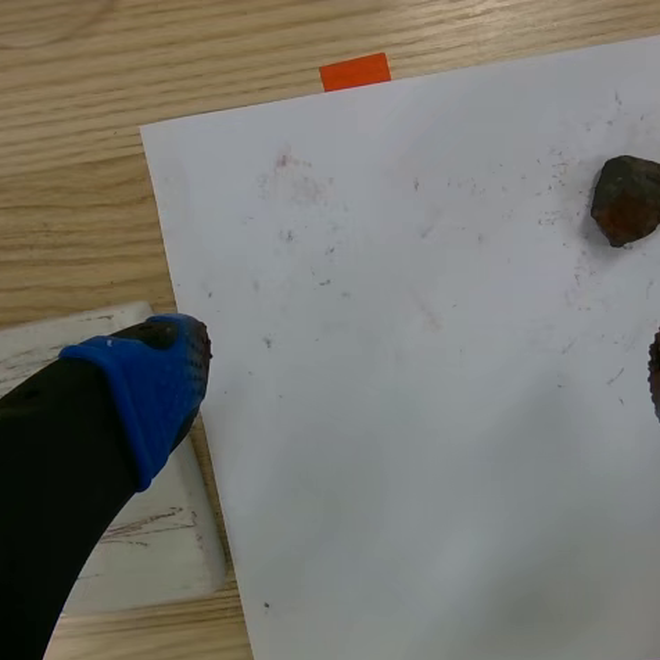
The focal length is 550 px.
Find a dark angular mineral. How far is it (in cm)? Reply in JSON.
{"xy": [639, 193], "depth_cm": 15.0}
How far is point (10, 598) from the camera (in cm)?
6.4
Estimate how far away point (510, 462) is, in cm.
18.3
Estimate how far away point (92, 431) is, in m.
0.079
